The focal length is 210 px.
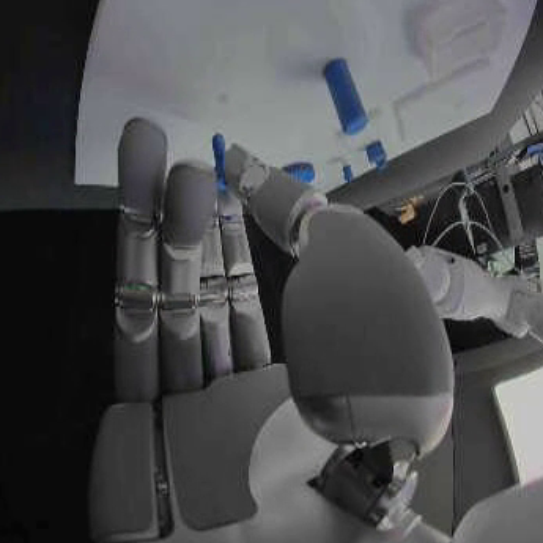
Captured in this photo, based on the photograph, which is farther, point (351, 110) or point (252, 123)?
point (252, 123)

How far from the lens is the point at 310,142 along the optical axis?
206 mm

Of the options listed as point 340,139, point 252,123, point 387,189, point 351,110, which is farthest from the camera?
point 387,189

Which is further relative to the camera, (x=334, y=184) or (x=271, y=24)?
(x=334, y=184)

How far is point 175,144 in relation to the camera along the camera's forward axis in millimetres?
148

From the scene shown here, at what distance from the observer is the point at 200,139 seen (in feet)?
0.500

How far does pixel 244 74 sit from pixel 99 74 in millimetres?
84

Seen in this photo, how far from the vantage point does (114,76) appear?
0.241 ft

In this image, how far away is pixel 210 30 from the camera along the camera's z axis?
74 mm

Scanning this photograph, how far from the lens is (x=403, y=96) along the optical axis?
0.154 m

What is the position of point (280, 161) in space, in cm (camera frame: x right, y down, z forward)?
(1.1, -10.2, 23.1)

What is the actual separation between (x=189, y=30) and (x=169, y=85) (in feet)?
0.111

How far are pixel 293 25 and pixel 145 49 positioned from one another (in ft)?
0.255

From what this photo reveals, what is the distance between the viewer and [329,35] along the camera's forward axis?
90 millimetres

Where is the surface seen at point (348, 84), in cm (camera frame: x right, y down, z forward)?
(4.6, -8.7, 10.0)

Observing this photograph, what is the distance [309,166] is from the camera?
254 mm

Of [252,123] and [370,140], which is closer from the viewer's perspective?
[252,123]

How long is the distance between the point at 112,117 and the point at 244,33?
0.093 metres

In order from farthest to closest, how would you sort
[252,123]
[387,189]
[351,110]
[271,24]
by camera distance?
[387,189], [252,123], [351,110], [271,24]

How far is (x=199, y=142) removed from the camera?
0.155 metres

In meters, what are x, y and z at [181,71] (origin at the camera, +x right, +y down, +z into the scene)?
(-0.051, -0.089, 0.091)

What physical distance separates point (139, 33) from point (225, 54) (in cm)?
4.7

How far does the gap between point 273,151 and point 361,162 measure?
0.547 feet
